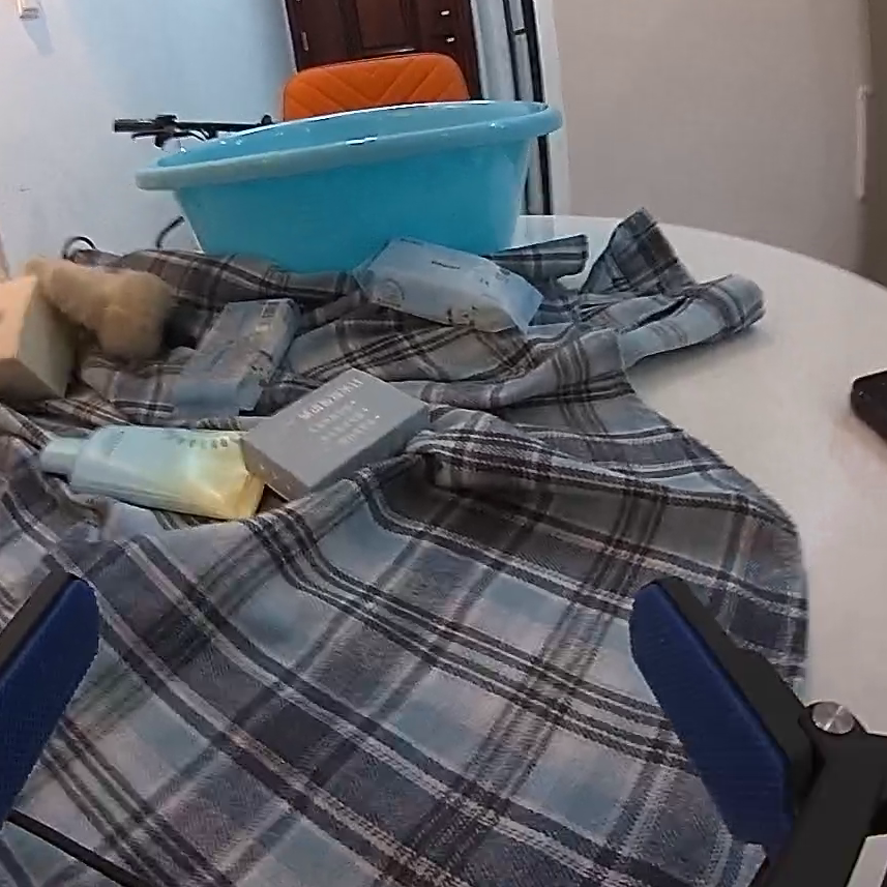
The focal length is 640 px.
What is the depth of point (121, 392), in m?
0.334
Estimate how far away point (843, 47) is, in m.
1.172
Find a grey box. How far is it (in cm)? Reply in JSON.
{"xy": [337, 430], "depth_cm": 24.9}
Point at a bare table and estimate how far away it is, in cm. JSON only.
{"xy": [829, 347], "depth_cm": 29.2}
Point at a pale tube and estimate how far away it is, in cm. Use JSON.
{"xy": [167, 471], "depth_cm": 25.9}
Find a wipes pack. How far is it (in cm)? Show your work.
Pixel: (446, 285)
Endpoints: (360, 268), (538, 306)
Size in pixels = √((538 - 360)² + (306 - 268)²) = 182 px
True size ≈ 9.5 cm
Distance = focal length × true size / size in pixels = 640 × 9.5 / 182 = 33.4 cm
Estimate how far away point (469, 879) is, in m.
0.113
